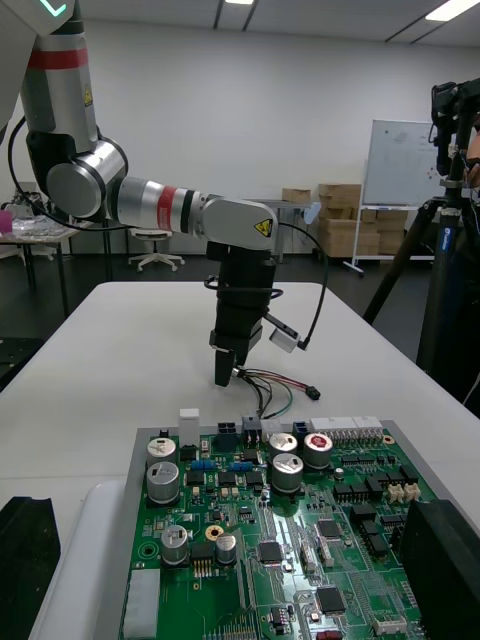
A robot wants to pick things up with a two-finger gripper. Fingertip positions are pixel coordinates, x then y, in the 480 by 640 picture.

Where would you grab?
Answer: [[126, 494], [198, 485]]

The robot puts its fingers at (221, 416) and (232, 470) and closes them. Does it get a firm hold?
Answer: Yes

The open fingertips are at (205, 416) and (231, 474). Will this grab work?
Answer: No

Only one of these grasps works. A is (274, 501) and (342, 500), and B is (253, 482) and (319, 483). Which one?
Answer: B

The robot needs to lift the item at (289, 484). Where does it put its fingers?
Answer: [[271, 429], [311, 517]]

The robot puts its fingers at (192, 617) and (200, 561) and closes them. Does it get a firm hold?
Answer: No

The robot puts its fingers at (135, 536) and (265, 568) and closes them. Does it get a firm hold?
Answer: Yes

